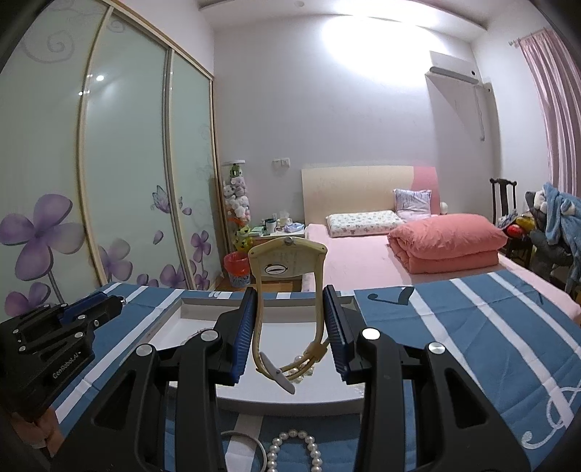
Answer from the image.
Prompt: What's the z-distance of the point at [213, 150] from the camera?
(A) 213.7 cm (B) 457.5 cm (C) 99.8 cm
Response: (A) 213.7 cm

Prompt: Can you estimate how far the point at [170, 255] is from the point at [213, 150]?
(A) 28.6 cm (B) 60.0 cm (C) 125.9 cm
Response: (C) 125.9 cm

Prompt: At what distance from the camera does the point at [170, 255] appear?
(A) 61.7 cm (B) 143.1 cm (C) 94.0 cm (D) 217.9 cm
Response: (B) 143.1 cm

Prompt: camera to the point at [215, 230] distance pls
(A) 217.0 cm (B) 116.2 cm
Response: (A) 217.0 cm

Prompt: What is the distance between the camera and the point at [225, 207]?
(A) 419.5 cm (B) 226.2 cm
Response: (B) 226.2 cm

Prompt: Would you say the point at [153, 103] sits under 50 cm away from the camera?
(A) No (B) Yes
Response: (A) No

